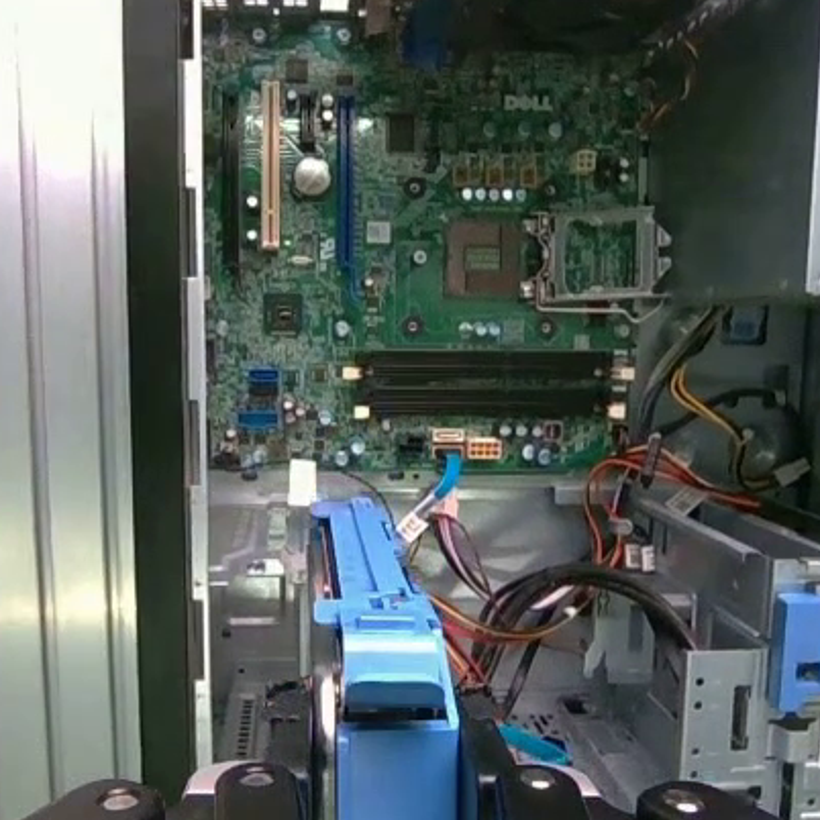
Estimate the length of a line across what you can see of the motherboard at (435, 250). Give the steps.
Actual span: about 20.6 cm
Opposite edges: (435, 74), (435, 457)
Span in pixels = 457 - 74 = 383 px
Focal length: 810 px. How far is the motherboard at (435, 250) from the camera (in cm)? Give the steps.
Distance from the camera = focal length * actual span / span in pixels = 810 * 20.6 / 383 = 43.6 cm
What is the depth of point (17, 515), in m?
0.467
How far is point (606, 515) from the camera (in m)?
0.454
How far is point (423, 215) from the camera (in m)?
0.438
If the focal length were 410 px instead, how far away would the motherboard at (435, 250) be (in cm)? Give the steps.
Distance from the camera = focal length * actual span / span in pixels = 410 * 20.6 / 383 = 22.1 cm
